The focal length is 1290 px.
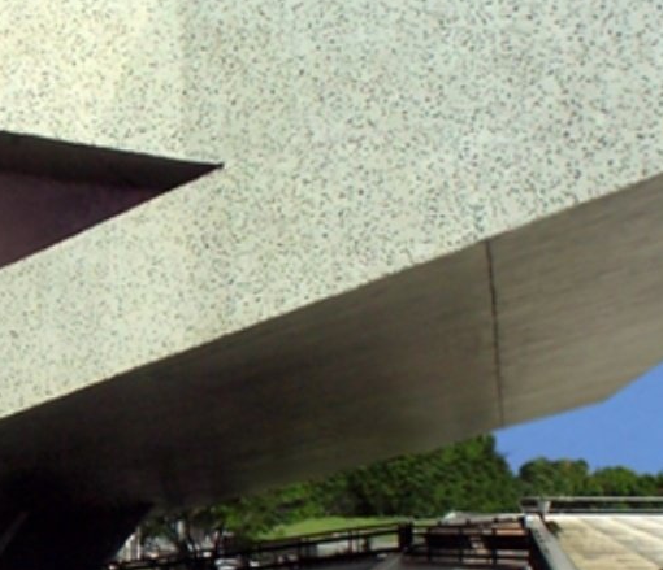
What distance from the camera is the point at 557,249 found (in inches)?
276

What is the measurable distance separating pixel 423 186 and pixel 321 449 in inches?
479

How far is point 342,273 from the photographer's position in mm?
6339

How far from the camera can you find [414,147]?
6288mm

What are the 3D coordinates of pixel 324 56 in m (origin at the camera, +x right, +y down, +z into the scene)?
(-0.03, -1.17, 6.62)

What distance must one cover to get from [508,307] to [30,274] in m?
3.34

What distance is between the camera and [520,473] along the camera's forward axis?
61.2 m

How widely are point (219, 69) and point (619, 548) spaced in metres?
20.7

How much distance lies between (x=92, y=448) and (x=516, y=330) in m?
3.90

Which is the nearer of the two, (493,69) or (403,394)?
(493,69)

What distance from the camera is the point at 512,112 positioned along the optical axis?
6.13 metres

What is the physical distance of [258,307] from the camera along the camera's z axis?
21.2 feet

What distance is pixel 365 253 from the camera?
20.7 ft

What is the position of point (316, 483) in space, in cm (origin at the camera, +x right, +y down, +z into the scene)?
(-51, 732, 4810)

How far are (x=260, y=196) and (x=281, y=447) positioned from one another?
9.65 metres

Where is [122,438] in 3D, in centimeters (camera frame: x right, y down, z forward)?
(-176, 130, 1120)

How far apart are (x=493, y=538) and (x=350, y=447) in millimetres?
2719

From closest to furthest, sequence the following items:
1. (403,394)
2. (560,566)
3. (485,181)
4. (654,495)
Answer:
(485,181) → (560,566) → (403,394) → (654,495)

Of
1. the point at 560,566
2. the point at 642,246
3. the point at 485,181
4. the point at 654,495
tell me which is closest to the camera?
the point at 485,181

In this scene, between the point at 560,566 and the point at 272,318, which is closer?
the point at 272,318

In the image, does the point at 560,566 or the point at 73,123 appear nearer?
the point at 73,123

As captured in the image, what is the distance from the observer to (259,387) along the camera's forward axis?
960cm

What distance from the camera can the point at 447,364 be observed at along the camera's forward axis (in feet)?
37.4
